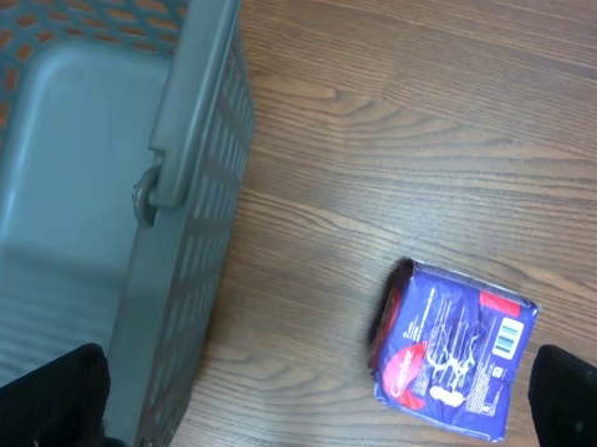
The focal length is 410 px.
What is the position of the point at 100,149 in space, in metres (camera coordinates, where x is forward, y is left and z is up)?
(0.423, 0.205, 0.076)

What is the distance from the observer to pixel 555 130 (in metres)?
0.40

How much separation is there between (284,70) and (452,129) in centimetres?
18.4

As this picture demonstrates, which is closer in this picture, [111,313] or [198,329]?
[198,329]

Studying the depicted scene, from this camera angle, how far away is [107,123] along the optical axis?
0.42 m

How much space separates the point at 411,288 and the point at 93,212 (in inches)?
12.76

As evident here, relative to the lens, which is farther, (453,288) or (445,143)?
(445,143)

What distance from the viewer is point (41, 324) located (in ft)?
1.38

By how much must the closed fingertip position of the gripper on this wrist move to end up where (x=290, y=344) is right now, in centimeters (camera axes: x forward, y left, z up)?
(31.4, 1.0, -8.9)

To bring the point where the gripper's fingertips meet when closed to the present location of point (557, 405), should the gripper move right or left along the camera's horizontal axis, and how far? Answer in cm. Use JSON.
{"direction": "right", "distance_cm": 4.7}

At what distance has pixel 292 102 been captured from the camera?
41.9 centimetres

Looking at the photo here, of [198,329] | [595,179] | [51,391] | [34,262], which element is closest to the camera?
[51,391]

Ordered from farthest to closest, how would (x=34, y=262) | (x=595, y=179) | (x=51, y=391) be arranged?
(x=34, y=262), (x=595, y=179), (x=51, y=391)

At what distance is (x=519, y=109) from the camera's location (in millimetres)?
402

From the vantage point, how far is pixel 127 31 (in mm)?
367

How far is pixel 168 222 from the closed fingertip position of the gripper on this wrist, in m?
0.08

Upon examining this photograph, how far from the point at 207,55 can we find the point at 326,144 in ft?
0.92

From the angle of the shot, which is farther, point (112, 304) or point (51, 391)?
point (112, 304)

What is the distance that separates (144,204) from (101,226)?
316mm

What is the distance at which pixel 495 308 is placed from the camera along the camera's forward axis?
0.34 meters

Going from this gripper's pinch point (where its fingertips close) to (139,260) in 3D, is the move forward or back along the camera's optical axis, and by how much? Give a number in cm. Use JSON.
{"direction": "forward", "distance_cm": 5.0}

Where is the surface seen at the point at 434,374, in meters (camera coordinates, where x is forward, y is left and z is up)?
(0.340, -0.117, -0.130)

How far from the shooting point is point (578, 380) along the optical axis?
0.240 feet

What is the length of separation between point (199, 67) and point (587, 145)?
415 millimetres

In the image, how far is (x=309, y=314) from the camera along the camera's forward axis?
409 mm

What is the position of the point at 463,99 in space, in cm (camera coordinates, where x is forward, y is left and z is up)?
(40.7, -16.9, 12.7)
